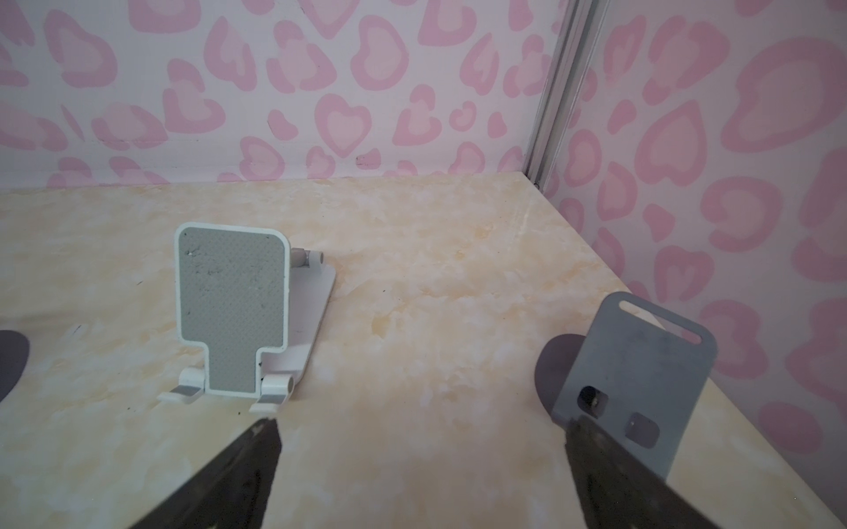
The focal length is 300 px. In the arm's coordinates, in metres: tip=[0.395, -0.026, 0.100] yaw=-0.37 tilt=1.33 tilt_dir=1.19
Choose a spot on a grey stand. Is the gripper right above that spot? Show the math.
Grey stand: pixel (642, 366)
Going straight down, the gripper lands at: (410, 514)
Gap right in the picture ~ 0.127 m
Gap up in the picture ~ 0.050 m
Picture right, in the arm's axes = (cos(yaw), sin(yaw)) = (cos(-0.37), sin(-0.37)) = (0.932, -0.362)
Picture up, in the arm's axes = (-sin(yaw), cos(yaw)) = (0.362, 0.932)
Move = gap right * picture right + gap up * picture up = 0.127 * (0.932, -0.362) + 0.050 * (0.362, 0.932) = (0.136, 0.001) m
Target = tip + move = (0.395, -0.026) + (0.136, 0.001) = (0.531, -0.025) m
Distance to move = sqrt(0.136**2 + 0.001**2) = 0.136 m
Lined up (within 0.02 m)? 0.136 >= 0.02, so no
